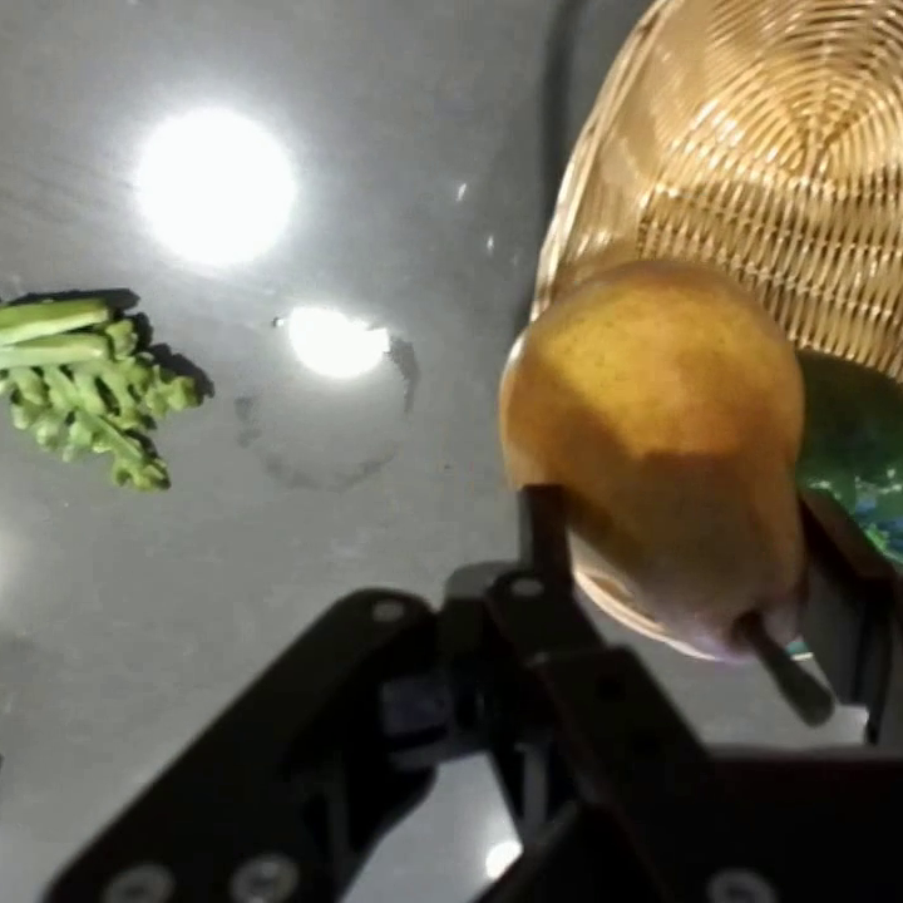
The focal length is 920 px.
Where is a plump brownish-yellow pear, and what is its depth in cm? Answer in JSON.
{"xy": [652, 378], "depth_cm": 15.6}
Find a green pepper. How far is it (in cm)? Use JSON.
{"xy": [878, 453], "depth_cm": 23.1}
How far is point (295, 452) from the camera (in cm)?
32.3
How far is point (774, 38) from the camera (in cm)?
27.2
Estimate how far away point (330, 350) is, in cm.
31.1
